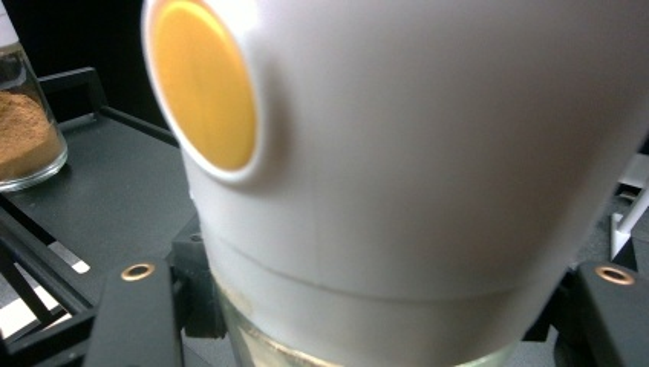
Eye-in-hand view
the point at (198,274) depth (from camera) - 7.8 centimetres.
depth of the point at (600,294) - 6.3 centimetres.
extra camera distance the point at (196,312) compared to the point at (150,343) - 2.5 centimetres.
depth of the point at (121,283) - 6.7 centimetres.
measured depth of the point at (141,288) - 6.6 centimetres.
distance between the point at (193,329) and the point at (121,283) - 2.4 centimetres.
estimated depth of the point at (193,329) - 8.2 centimetres.
